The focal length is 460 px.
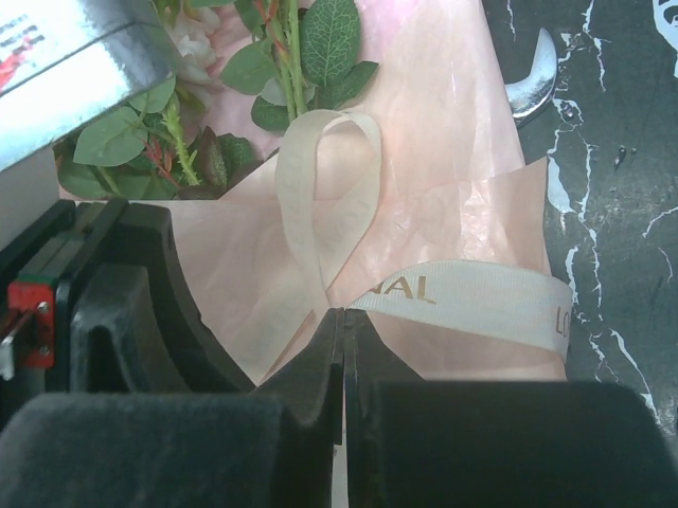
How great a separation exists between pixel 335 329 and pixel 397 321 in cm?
8.8

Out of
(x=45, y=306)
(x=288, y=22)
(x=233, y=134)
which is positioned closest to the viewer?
(x=45, y=306)

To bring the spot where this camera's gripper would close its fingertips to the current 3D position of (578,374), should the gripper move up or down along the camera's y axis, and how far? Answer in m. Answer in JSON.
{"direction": "down", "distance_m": 0.035}

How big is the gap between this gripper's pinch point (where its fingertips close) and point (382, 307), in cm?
1.2

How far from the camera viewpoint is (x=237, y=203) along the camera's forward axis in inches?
9.46

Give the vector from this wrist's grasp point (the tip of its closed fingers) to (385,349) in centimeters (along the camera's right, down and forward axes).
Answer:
(0.8, 0.1, -4.6)

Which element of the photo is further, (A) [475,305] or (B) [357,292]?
(B) [357,292]

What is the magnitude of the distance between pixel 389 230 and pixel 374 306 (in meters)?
0.073

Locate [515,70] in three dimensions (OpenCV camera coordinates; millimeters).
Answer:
(85, -88, 218)

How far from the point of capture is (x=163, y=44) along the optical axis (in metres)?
0.086

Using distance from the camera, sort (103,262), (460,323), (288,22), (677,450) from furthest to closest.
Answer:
(288,22)
(677,450)
(460,323)
(103,262)

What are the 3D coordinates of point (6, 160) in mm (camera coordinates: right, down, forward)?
(-59, -17, 83)

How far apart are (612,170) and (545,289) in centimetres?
8.6

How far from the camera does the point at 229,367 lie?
0.507ft

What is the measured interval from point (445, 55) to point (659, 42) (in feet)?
0.306

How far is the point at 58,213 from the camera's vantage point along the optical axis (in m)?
0.118

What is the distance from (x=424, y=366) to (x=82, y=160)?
0.216 metres

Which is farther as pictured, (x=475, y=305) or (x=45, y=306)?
(x=475, y=305)

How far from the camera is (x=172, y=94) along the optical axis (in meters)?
0.254

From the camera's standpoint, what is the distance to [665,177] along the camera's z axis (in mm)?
194

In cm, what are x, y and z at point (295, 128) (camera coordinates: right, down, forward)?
(-2.3, -6.5, 23.9)

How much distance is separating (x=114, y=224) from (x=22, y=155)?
0.040 metres

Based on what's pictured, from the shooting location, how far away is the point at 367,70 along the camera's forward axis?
0.231m

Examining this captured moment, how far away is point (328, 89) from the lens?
9.74 inches

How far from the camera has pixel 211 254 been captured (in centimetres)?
24.1

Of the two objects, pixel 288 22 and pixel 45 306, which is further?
pixel 288 22

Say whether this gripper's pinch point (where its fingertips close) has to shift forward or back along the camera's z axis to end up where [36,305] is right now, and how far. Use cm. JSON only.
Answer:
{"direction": "back", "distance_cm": 6.0}
